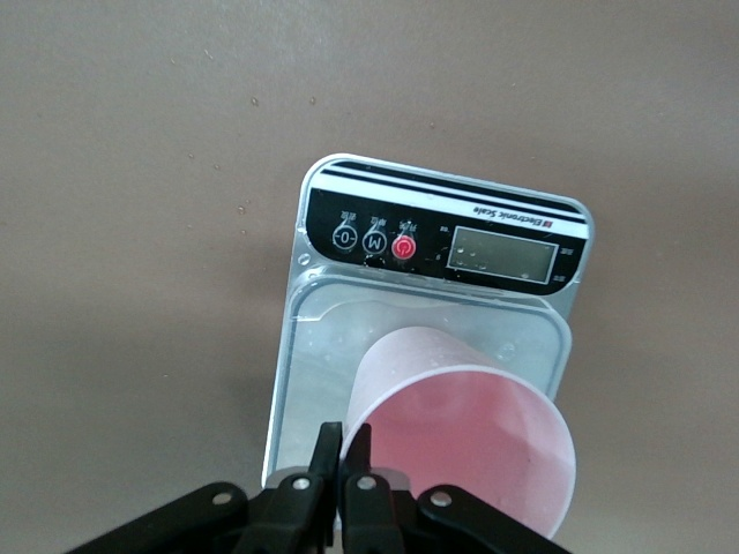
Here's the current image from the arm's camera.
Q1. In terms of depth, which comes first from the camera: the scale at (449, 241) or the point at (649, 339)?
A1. scale at (449, 241)

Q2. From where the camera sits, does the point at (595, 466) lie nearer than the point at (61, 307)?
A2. nope

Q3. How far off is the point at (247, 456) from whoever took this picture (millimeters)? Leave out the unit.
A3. 278

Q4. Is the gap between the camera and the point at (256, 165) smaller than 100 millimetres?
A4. nope

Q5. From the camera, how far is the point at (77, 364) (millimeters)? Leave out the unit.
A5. 250

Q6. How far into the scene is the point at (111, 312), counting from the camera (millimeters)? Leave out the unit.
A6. 242

